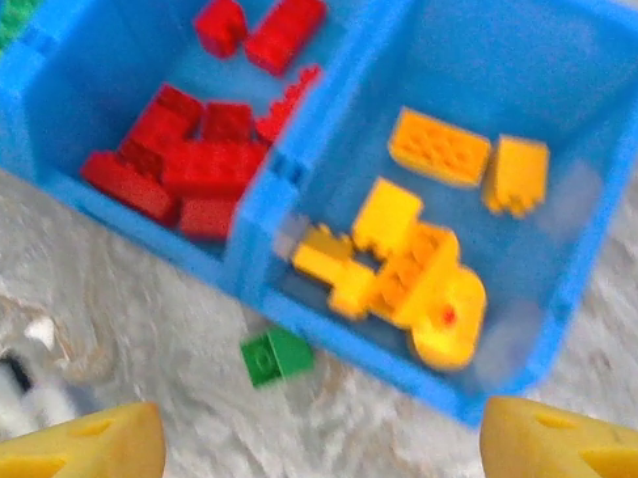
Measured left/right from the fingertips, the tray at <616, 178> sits 14.9 centimeters right.
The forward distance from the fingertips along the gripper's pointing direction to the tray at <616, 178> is 17.0 centimeters.
